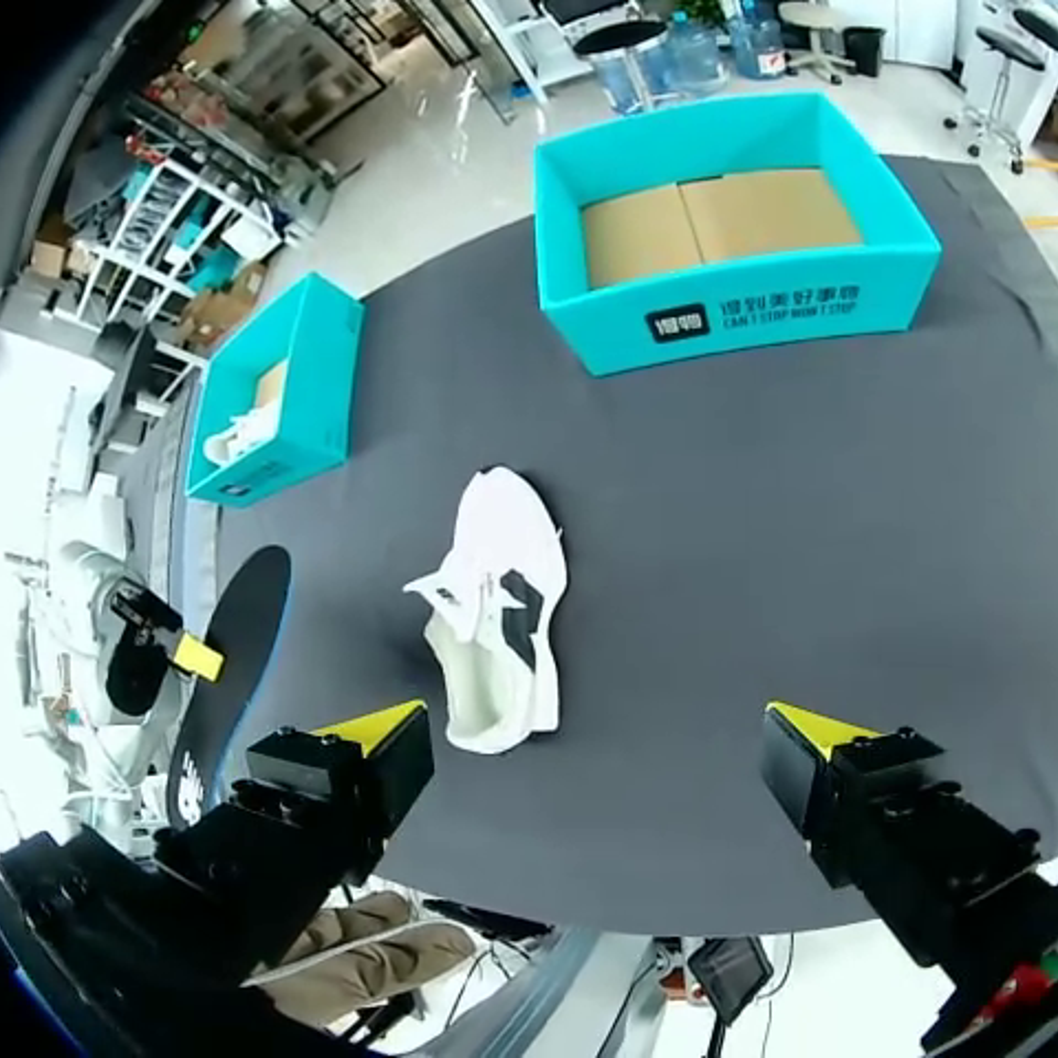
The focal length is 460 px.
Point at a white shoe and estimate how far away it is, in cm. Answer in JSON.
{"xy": [499, 585], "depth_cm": 42.2}
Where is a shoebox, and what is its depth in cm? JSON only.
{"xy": [719, 225], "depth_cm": 46.7}
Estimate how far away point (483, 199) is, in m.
1.690
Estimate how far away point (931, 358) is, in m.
0.378
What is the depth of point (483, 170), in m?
1.737
